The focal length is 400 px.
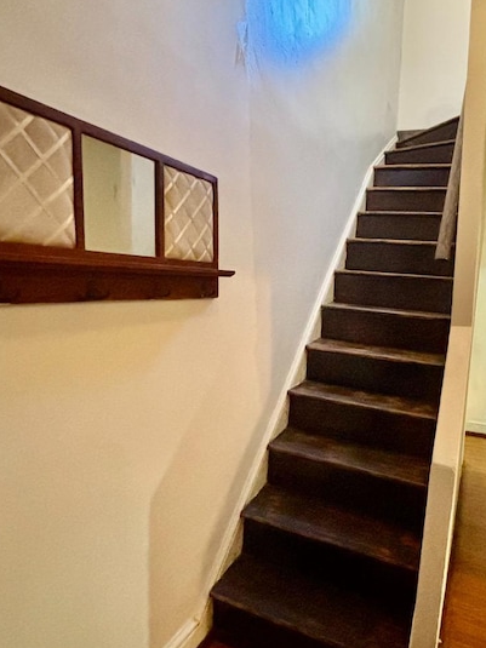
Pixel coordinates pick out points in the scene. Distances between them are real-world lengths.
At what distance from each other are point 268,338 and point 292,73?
1209mm

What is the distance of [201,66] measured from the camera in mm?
1326

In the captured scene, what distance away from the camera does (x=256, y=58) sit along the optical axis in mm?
1599

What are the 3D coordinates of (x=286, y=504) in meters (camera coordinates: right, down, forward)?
(0.20, 0.78, 1.67)

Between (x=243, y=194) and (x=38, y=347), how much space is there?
3.11 feet

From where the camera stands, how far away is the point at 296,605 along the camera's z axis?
1.41m

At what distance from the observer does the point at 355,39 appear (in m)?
2.59

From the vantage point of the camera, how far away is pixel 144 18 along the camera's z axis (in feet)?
3.68

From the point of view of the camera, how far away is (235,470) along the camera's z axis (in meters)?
1.64

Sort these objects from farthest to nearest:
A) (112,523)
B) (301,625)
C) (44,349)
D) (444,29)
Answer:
1. (444,29)
2. (301,625)
3. (112,523)
4. (44,349)

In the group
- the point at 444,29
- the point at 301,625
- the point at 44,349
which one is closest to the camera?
the point at 44,349

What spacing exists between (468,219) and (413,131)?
2.65m

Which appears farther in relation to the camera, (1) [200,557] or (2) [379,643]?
(1) [200,557]

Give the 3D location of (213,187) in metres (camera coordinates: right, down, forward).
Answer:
(-0.08, -0.44, 1.36)

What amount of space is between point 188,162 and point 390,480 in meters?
1.35

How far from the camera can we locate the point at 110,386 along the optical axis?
1083 millimetres

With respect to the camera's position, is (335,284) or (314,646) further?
(335,284)

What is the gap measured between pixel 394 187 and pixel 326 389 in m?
1.76

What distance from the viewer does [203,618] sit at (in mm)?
1473

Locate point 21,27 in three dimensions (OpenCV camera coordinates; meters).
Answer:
(-0.41, -0.56, 0.86)

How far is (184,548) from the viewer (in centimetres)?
139

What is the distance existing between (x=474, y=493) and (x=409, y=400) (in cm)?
132

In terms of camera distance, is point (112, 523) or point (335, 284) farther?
point (335, 284)
